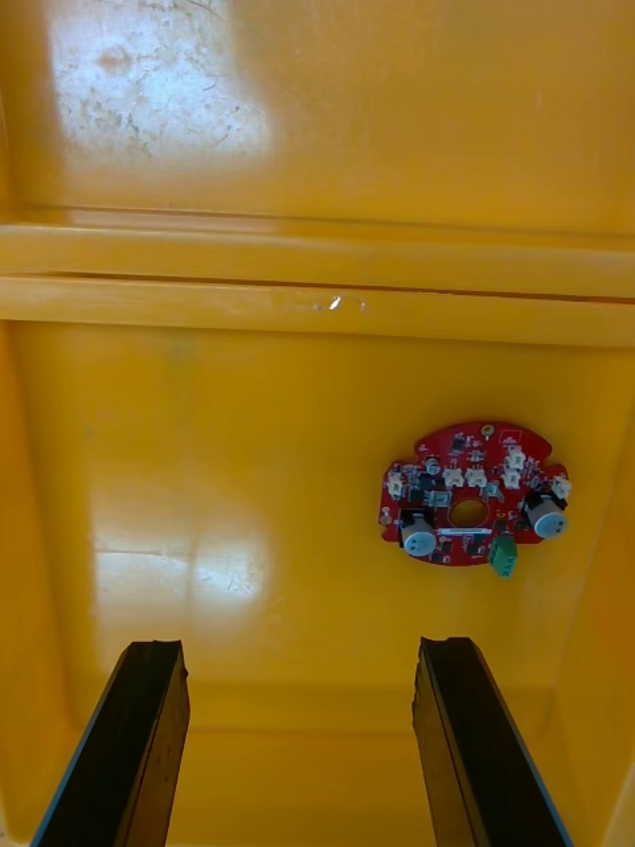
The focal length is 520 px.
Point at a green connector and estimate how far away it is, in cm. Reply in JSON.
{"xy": [503, 553], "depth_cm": 26.6}
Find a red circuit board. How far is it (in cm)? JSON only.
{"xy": [475, 451], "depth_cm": 24.7}
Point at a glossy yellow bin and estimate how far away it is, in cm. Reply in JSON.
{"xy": [218, 293], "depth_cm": 17.2}
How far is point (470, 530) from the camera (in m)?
0.270
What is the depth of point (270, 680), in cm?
31.7
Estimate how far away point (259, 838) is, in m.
0.284
